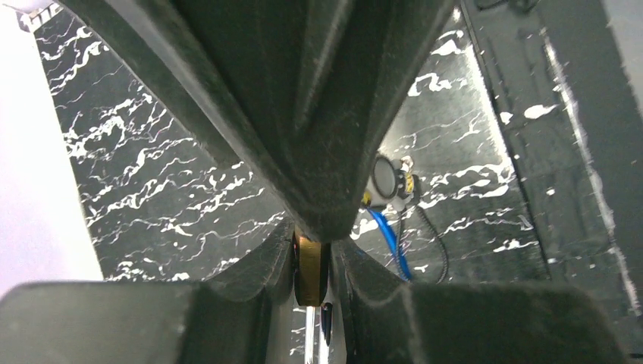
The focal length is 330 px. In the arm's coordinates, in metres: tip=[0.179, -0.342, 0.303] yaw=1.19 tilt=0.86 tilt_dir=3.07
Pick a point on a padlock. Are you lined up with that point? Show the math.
Padlock: pixel (309, 266)
Where the gripper would land if it went straight down: (387, 185)
Offset right in the picture ≈ 0.014 m, ignoring height (the point only appears left of the landing spot because of the viewpoint)
Offset up in the picture ≈ -0.007 m
Picture right, in the arm's axes = (cos(yaw), sin(yaw)) = (cos(1.19), sin(1.19)) = (0.372, 0.928)
Picture up, in the arm's axes = (-sin(yaw), cos(yaw)) = (-0.928, 0.372)
Move = offset right × picture right + offset up × picture up = 0.014 × (0.372, 0.928) + (-0.007) × (-0.928, 0.372) = (0.012, 0.010) m
New position = tip + move = (0.179, -0.342) + (0.012, 0.010) = (0.191, -0.332) m
Length of the move = √(0.012² + 0.010²) = 0.016 m
Lined up (within 0.02 m)? 0.016 < 0.02, so yes
